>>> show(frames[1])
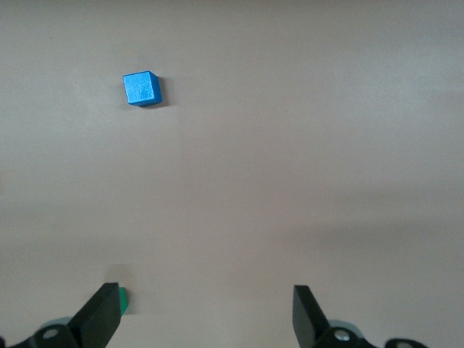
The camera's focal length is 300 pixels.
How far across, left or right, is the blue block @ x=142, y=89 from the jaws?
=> Looks like 13.4 cm left.
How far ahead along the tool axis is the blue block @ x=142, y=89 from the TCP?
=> 36.7 cm from the fingertips.
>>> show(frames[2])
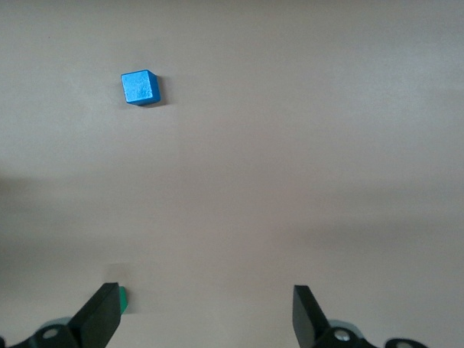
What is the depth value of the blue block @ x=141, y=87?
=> 50.5 cm or so.
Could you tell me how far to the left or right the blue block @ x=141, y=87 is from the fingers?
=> Roughly 13.6 cm left.
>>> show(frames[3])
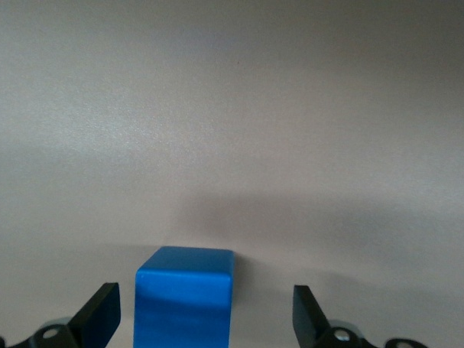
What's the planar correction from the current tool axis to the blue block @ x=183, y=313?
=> Shift 1.2 cm left and 0.2 cm down.
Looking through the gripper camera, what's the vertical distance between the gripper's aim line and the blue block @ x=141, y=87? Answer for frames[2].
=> 18.5 cm up in the wrist view.
